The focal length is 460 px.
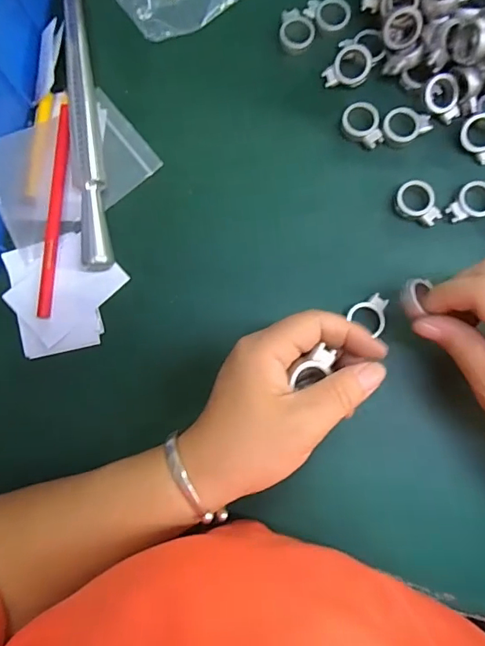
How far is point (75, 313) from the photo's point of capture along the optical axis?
0.320 m

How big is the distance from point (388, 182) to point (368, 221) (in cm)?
3.0

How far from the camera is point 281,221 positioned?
33.7 centimetres

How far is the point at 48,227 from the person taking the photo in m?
0.322

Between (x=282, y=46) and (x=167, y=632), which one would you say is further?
(x=282, y=46)

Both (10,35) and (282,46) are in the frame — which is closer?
(10,35)

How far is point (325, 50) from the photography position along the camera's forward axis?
338mm

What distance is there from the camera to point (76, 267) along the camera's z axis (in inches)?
12.68

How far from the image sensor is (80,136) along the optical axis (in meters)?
0.319

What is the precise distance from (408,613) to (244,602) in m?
0.096

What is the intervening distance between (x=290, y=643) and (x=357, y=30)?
380 mm

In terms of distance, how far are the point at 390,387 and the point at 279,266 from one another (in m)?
0.116

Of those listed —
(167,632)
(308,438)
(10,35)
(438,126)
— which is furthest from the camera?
(438,126)

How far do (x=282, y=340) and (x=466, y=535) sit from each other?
7.72 inches

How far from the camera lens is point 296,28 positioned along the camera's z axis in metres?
0.336

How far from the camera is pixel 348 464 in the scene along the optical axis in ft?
1.033

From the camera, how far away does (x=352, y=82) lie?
0.334m

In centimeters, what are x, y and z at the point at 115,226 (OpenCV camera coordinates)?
(-9.2, -7.0, 32.6)

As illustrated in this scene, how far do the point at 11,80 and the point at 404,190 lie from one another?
0.927 feet

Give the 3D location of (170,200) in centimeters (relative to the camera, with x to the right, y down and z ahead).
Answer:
(-5.3, -9.0, 33.3)

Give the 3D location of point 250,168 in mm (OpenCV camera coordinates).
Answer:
(5, -114, 336)

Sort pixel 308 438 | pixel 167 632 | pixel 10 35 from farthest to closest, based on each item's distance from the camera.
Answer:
1. pixel 10 35
2. pixel 308 438
3. pixel 167 632

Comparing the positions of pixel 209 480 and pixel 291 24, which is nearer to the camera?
pixel 209 480
